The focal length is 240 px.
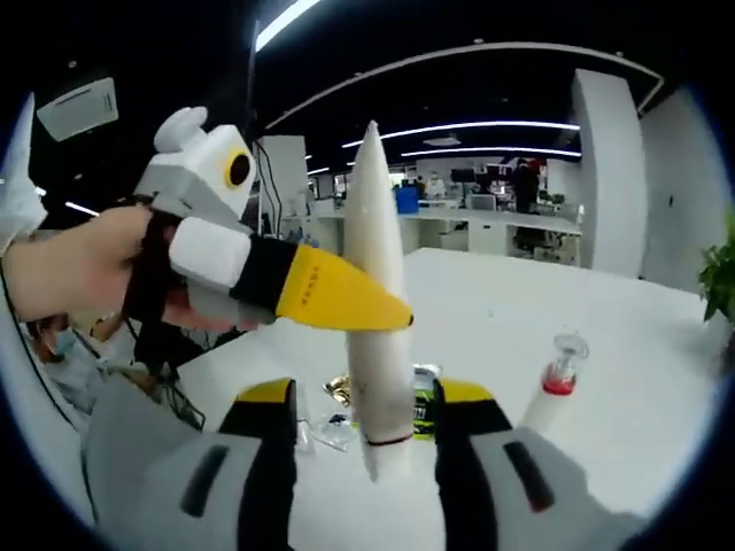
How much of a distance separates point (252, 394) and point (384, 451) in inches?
2.62

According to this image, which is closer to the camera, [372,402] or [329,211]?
[372,402]

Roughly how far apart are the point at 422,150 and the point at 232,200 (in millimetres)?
6201

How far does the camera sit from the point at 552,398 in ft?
0.518

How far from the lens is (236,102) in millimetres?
364

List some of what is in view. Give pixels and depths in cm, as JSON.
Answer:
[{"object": "red-collared pump bottle", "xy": [551, 385], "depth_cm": 16.2}]

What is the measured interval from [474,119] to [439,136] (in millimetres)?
1531

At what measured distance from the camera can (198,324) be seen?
11.5 cm

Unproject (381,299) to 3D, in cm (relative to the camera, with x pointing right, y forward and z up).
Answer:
(0.6, 8.5, -0.9)

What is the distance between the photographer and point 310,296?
0.266 ft

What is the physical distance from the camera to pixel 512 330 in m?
0.457

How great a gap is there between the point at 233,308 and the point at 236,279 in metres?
0.018

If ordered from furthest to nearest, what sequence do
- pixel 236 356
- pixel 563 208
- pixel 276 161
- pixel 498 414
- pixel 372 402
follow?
1. pixel 276 161
2. pixel 563 208
3. pixel 236 356
4. pixel 372 402
5. pixel 498 414

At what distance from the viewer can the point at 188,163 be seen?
9.2 cm

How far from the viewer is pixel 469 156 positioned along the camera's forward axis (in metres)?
4.970

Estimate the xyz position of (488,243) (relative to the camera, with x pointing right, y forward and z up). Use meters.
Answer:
(1.211, 2.138, 0.297)

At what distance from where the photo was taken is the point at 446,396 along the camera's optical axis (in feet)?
0.304

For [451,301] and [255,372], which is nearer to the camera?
[255,372]
